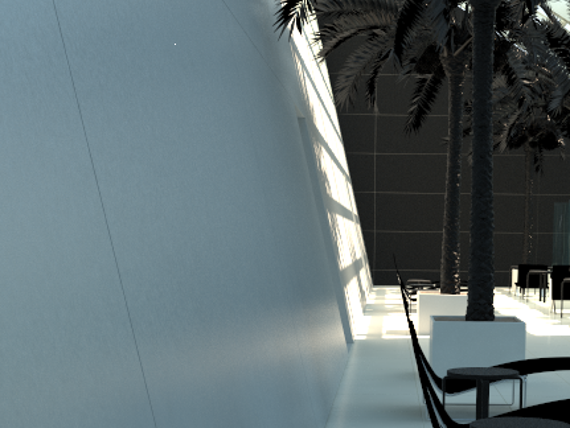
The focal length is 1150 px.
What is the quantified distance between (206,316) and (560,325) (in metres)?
16.4

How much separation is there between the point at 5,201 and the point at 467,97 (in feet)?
116

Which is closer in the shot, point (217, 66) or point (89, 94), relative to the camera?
point (89, 94)

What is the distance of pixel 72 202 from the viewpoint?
3233mm

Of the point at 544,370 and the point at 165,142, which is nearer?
the point at 165,142

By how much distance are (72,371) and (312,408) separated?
5.82 m

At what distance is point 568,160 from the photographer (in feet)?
121

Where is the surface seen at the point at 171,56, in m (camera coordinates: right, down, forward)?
(-0.52, -0.72, 5.63)

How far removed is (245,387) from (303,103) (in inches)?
473

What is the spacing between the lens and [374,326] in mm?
19829

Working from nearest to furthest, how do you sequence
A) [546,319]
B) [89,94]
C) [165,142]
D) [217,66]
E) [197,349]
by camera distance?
[89,94] < [197,349] < [165,142] < [217,66] < [546,319]

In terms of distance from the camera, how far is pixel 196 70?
21.0ft

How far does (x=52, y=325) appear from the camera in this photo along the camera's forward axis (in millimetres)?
2780

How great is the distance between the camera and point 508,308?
25.4 meters

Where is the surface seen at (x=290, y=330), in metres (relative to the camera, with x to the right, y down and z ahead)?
(0.04, 0.83, 8.18)

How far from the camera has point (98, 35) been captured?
4115 millimetres

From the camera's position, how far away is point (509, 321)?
499 inches

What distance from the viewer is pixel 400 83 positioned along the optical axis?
37475 mm

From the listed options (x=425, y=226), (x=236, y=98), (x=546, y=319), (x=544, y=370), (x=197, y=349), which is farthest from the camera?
(x=425, y=226)

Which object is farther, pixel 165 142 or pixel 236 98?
pixel 236 98

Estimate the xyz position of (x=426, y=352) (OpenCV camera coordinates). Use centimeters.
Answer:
(190, 186, 1541)

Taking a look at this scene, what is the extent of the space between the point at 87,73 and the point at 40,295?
1.23m

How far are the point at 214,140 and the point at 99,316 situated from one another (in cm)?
334
